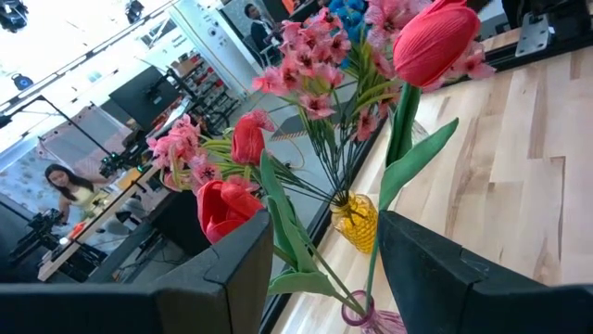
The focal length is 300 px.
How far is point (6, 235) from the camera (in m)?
2.41
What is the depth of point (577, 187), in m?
0.36
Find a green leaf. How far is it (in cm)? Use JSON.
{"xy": [404, 168], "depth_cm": 18.7}
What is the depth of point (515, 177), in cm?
42.7
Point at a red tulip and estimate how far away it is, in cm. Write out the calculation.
Location: (229, 205)
Opposite edges: (199, 221), (244, 189)
Size in pixels = √((244 − 199)² + (221 − 189)²) = 55 px
Actual size ≈ 2.4 cm
Distance = focal length × actual size ÷ size in pixels = 300 × 2.4 ÷ 55 = 13.1 cm
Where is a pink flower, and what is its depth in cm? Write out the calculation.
Location: (316, 105)
Opposite edges: (306, 110), (329, 99)
Size in pixels = √((329 − 306)² + (110 − 99)²) = 25 px
Actual size ≈ 2.4 cm
Distance = focal length × actual size ÷ size in pixels = 300 × 2.4 ÷ 25 = 28.8 cm
